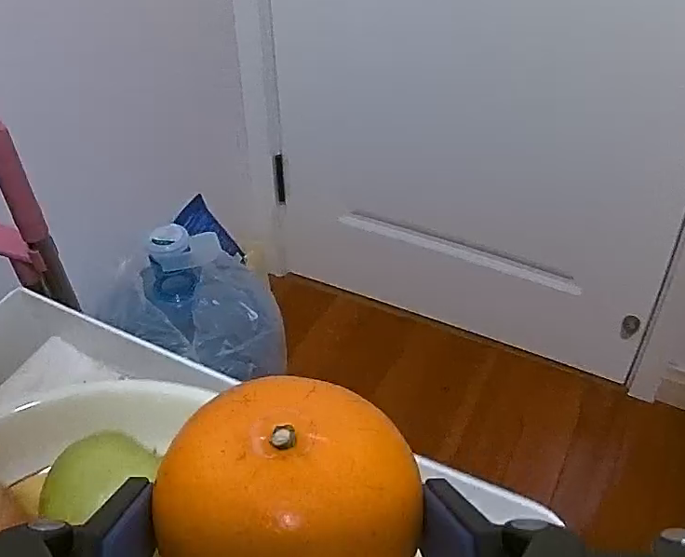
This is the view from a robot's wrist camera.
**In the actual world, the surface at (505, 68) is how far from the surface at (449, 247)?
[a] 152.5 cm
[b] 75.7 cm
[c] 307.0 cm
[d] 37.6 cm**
[d] 37.6 cm

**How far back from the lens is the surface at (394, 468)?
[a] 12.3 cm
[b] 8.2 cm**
[a] 12.3 cm

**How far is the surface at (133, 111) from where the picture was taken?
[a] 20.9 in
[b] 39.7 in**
[b] 39.7 in

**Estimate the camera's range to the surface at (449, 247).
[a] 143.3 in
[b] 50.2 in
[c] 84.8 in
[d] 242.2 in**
[b] 50.2 in

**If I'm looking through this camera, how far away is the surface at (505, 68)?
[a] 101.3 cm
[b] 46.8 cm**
[a] 101.3 cm

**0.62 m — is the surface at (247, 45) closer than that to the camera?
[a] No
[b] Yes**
[a] No

